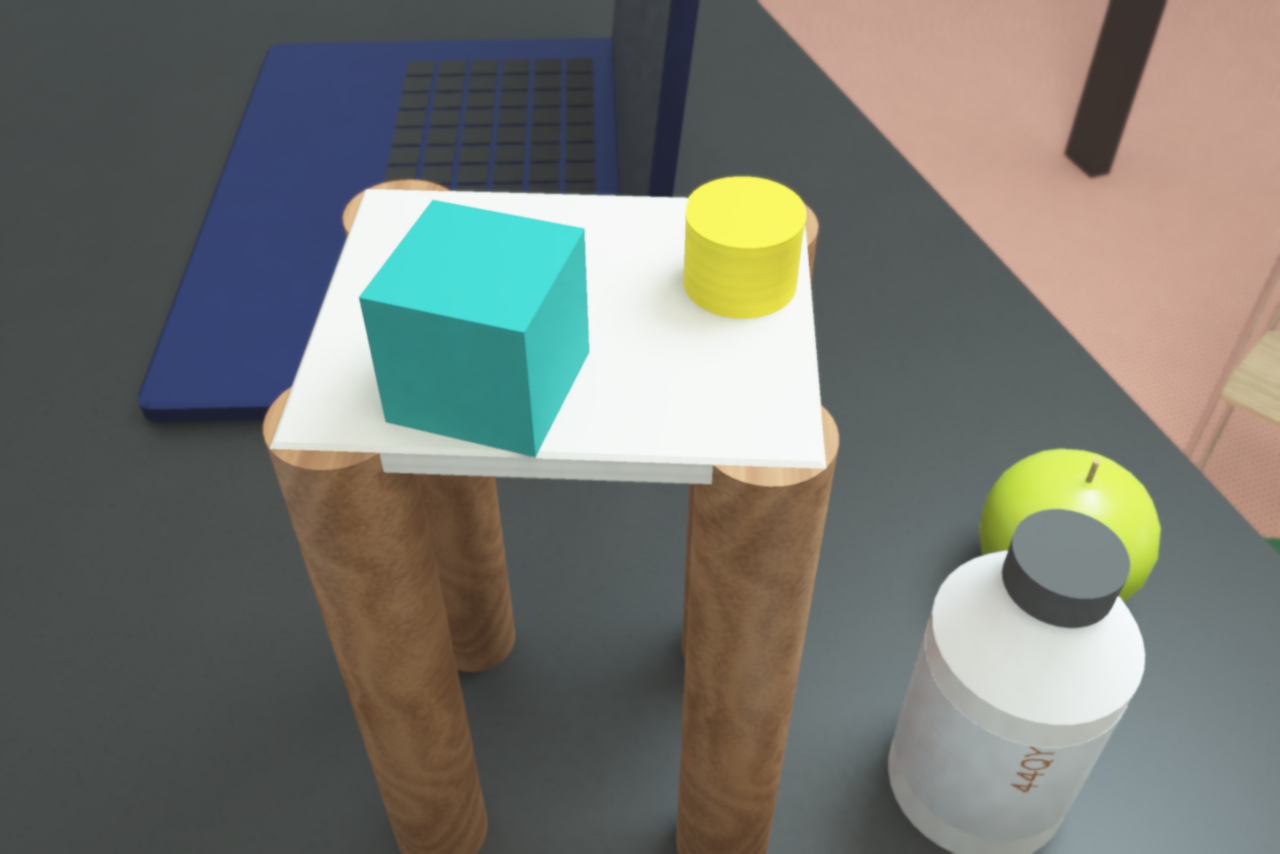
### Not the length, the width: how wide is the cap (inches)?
1.0 inches

